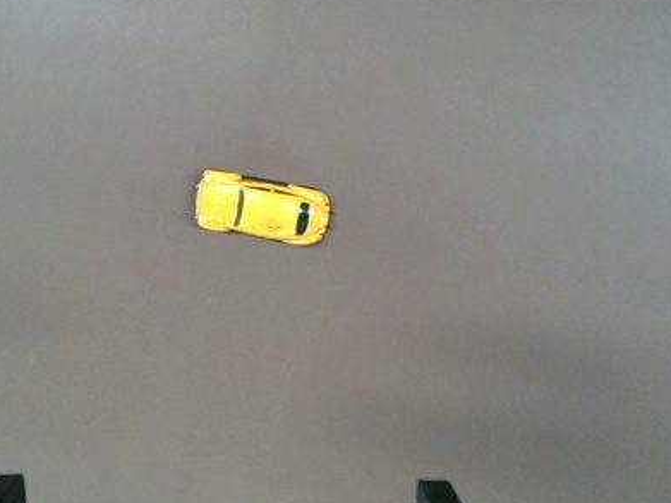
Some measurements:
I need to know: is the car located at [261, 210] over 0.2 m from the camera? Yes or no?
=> Yes.
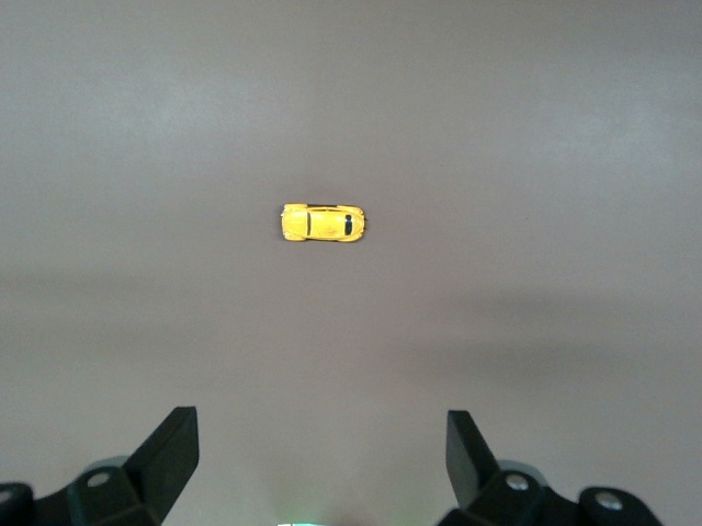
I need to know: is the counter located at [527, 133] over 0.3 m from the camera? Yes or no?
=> Yes.
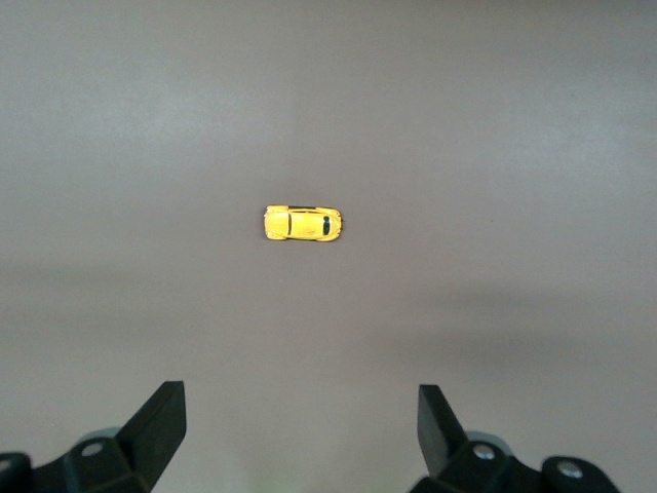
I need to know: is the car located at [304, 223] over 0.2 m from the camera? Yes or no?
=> Yes.
